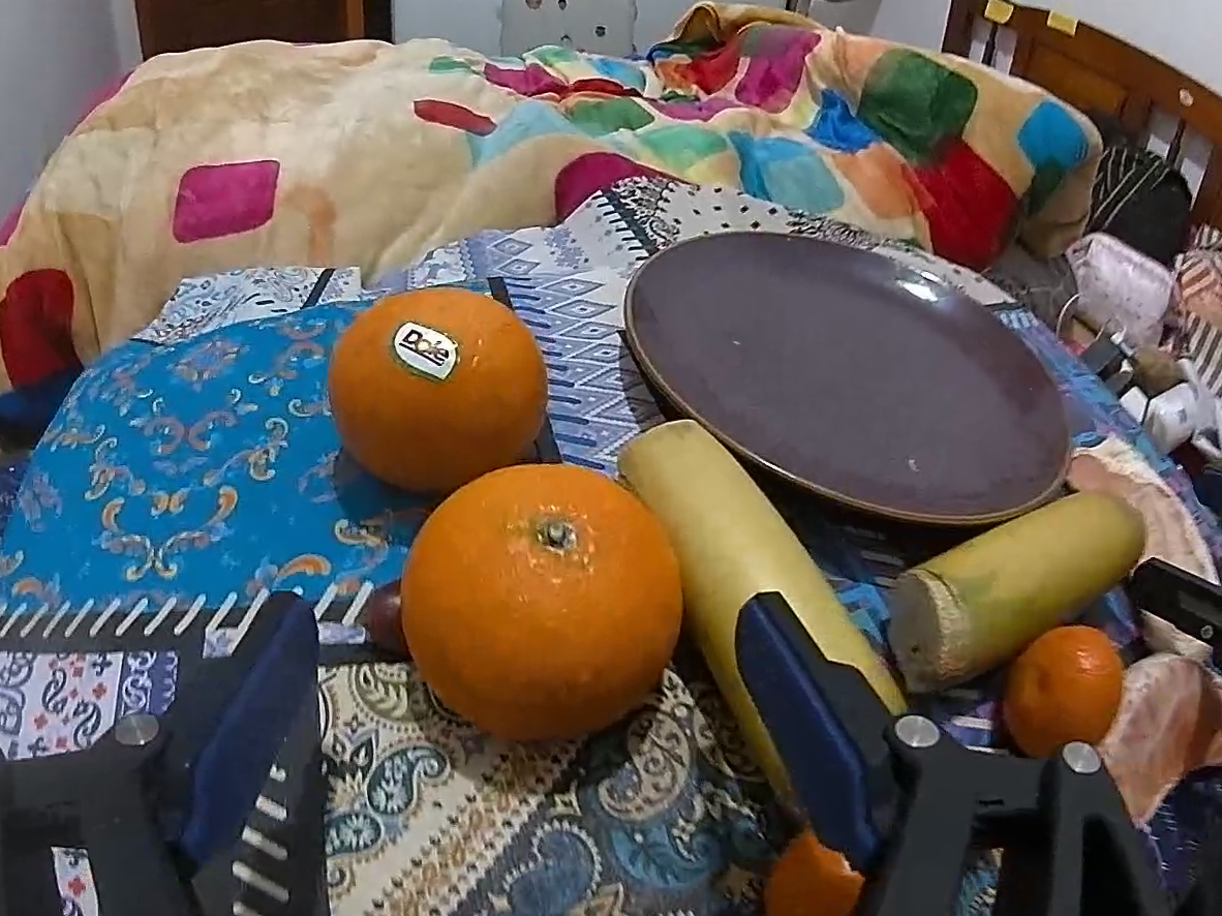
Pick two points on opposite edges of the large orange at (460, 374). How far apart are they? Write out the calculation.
Actual size ≈ 6.3 cm
Edges: (337, 430), (535, 342)
Size in the image = sqrt((535 - 337)^2 + (430 - 342)^2) = 217 px
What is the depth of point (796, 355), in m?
0.24
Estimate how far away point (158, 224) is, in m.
0.45
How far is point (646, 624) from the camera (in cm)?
12.3
